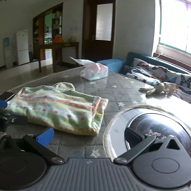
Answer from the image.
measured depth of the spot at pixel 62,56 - 277.7 cm
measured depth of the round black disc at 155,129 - 25.6 cm
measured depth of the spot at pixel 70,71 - 60.4 cm
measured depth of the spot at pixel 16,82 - 202.6 cm
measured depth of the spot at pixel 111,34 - 186.9 cm
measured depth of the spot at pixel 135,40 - 161.7 cm
